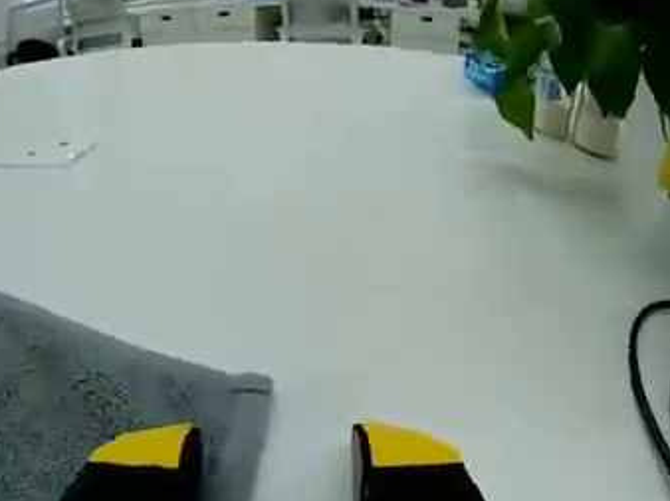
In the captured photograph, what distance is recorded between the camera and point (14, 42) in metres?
1.926

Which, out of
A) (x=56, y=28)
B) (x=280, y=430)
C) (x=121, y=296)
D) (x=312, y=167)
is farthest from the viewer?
(x=56, y=28)

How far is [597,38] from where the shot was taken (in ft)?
0.635

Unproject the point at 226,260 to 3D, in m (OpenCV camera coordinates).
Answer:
(-0.055, 0.005, 0.209)

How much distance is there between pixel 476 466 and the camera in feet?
0.423

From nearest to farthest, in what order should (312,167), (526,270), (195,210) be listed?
(526,270) < (195,210) < (312,167)

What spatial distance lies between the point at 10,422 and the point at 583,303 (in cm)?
27.4

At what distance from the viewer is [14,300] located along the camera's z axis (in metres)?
0.166

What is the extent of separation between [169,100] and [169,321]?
0.352 meters

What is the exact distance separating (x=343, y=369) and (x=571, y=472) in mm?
103

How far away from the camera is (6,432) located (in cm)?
11.1

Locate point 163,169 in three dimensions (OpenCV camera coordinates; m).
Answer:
(-0.126, -0.061, 0.289)

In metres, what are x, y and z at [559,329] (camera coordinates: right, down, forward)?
(0.112, 0.039, 0.183)

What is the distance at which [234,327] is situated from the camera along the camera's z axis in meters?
0.173

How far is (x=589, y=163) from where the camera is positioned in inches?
13.95

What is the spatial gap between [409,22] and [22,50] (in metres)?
2.357

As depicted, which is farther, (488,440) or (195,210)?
(195,210)

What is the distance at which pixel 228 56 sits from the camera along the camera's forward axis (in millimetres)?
642

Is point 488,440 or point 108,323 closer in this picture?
point 488,440

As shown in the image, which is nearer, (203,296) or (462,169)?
(203,296)

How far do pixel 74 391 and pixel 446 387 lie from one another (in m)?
0.147

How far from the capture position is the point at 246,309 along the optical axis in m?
0.183

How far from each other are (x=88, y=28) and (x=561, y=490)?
3090mm
